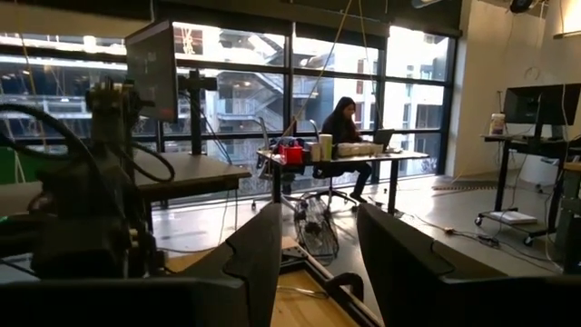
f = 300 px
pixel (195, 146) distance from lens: 1.37m
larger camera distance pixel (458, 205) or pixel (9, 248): pixel (458, 205)
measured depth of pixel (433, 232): 2.75m
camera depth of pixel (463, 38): 4.21m
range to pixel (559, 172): 2.59m
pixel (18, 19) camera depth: 2.44m
